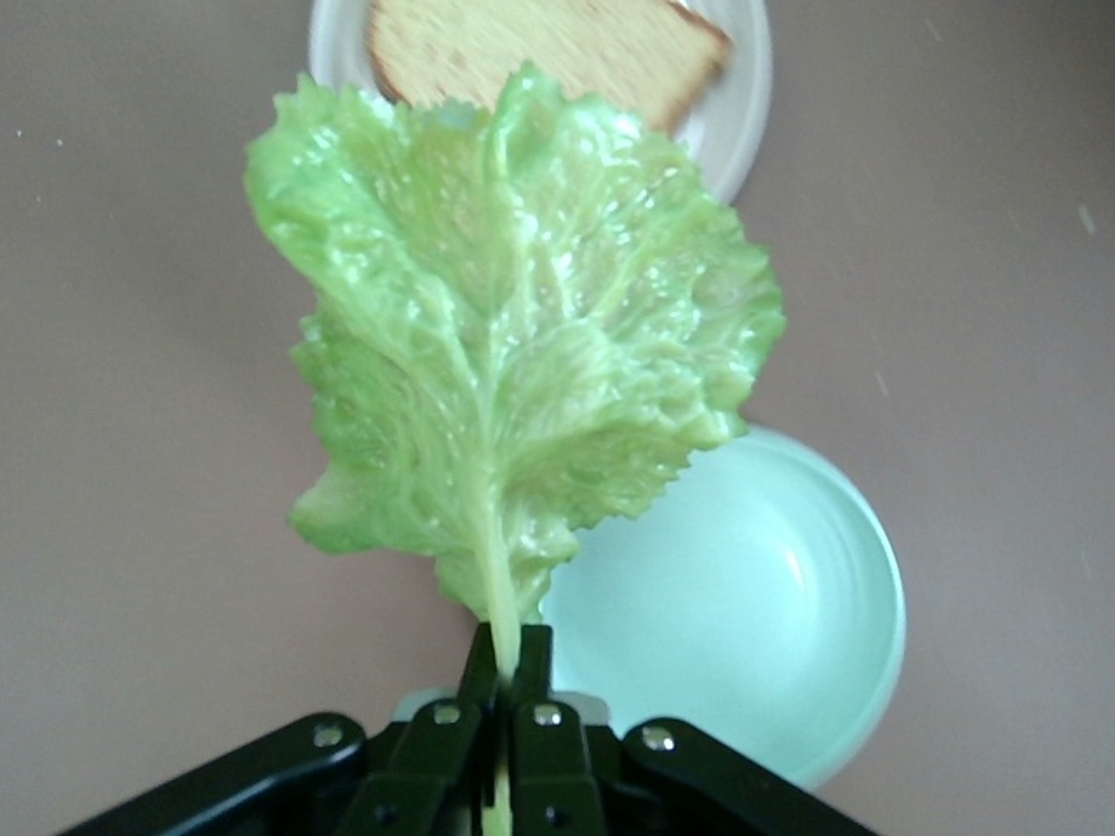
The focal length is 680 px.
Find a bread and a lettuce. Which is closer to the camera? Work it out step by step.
Bread: at (645, 53), depth ≈ 28.7 cm
Lettuce: at (547, 321), depth ≈ 13.2 cm
Comparison: 13.2 < 28.7
Closer: lettuce
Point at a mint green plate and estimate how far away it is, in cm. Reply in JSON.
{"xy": [737, 610], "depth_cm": 33.9}
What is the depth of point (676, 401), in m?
0.14
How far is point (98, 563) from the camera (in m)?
0.34
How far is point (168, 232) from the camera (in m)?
0.32
